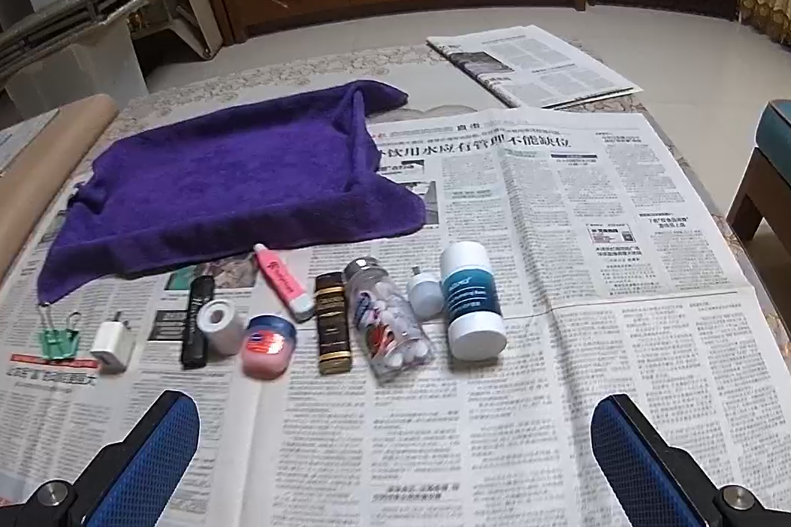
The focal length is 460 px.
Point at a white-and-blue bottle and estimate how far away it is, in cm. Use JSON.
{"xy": [472, 303], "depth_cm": 28.0}
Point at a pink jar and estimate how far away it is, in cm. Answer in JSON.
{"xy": [269, 344], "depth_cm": 29.5}
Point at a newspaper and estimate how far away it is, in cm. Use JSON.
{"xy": [536, 427], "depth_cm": 25.3}
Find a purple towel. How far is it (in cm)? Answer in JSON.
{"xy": [236, 187], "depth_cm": 44.5}
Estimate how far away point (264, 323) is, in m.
0.30
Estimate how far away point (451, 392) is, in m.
0.28
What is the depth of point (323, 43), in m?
1.85
